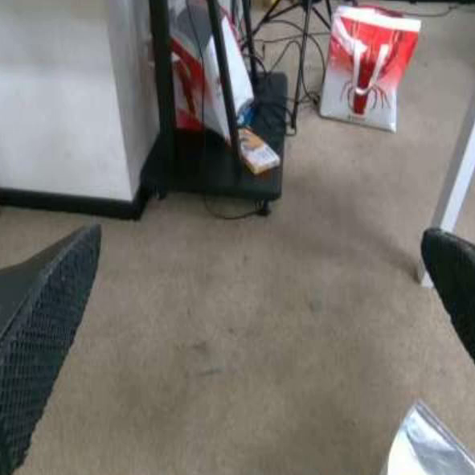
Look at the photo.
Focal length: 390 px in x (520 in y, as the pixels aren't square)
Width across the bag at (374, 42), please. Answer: 0.26 metres.
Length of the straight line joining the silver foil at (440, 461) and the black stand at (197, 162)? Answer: 0.90 metres.
